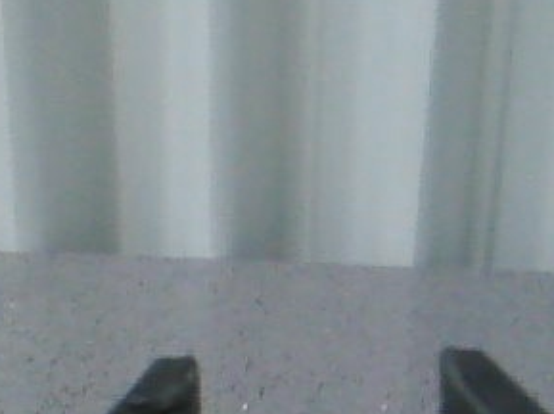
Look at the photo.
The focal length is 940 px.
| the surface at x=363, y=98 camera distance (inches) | 26.3 |
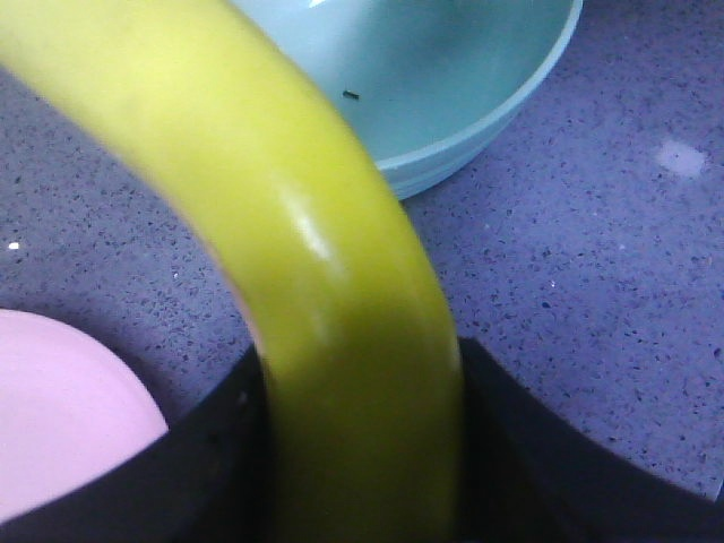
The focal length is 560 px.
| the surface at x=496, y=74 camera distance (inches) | 10.0 |
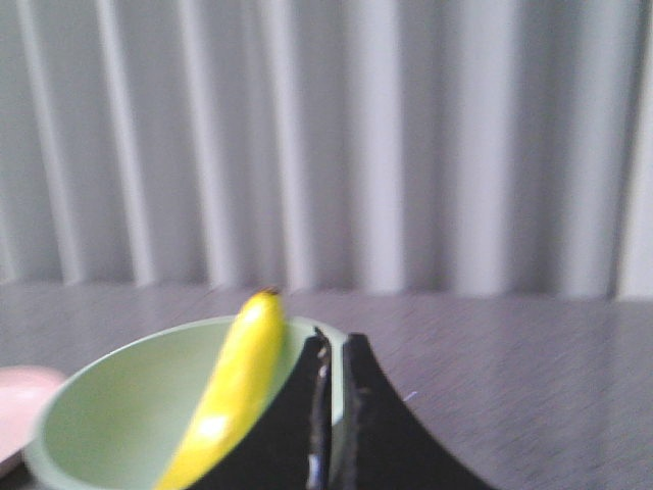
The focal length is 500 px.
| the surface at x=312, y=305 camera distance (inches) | 27.4 |
